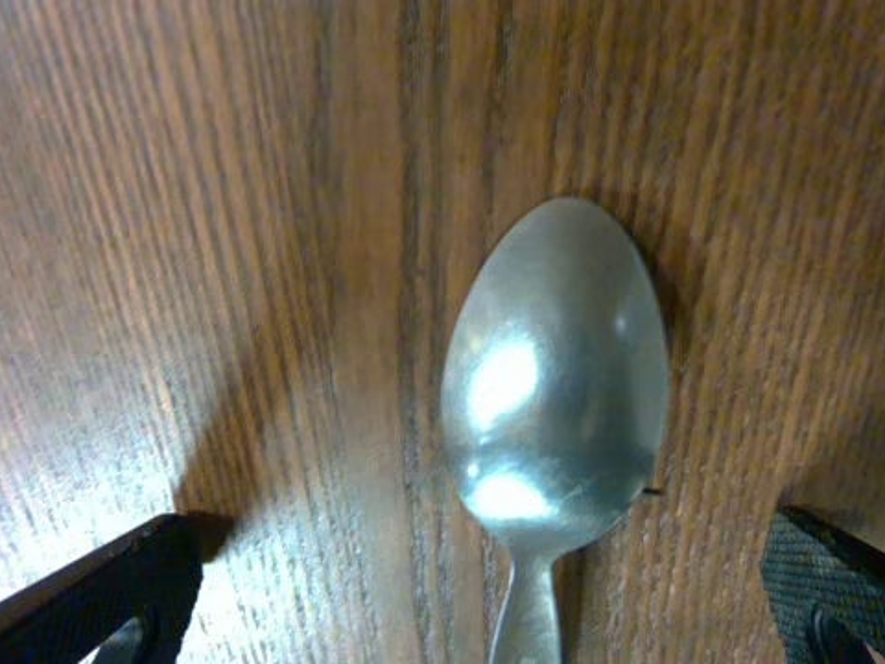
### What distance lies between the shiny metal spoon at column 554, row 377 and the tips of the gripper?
3.6 centimetres

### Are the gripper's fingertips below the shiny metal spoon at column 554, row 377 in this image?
yes

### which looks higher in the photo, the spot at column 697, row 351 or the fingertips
the spot at column 697, row 351

